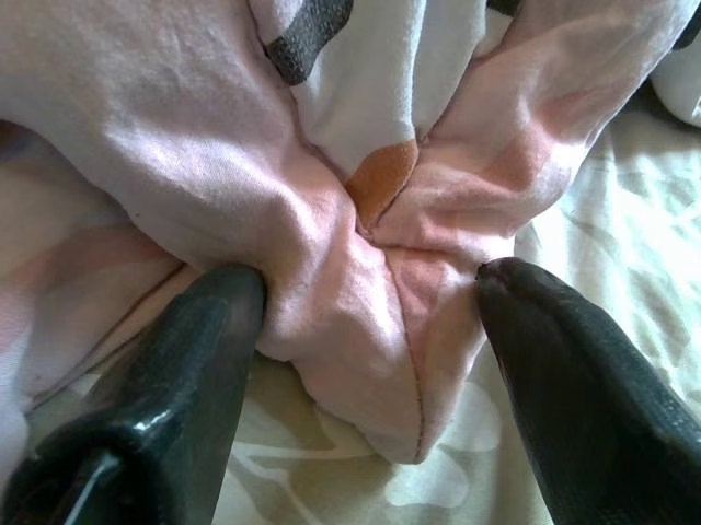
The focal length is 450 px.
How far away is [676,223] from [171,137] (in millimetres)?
182

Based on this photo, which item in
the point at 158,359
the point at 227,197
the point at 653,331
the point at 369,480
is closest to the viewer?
the point at 158,359

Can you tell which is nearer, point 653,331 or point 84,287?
point 84,287

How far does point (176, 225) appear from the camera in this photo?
0.09m

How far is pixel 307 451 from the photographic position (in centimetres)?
10.3

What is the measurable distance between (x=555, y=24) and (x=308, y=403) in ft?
0.34

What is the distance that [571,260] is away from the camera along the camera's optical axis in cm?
14.1

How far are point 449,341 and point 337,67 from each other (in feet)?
0.21

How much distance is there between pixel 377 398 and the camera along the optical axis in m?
0.10

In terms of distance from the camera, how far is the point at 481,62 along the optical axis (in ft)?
0.33

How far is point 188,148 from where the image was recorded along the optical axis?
0.256 feet

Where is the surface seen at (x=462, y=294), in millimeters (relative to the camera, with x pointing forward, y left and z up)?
(104, -28, -9)

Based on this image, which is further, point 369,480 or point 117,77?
point 369,480

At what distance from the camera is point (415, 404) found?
0.10 meters

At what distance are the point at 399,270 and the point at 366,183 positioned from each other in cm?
2.2

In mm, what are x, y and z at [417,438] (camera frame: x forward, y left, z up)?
(100, -17, -42)

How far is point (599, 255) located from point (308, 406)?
0.11 m

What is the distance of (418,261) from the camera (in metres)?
0.10

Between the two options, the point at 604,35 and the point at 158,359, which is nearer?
the point at 158,359

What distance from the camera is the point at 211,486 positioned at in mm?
70

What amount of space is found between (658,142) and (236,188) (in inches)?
7.27

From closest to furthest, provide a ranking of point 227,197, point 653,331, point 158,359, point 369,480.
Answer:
point 158,359, point 227,197, point 369,480, point 653,331

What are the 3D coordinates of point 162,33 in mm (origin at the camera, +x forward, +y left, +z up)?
(66, 27, 34)
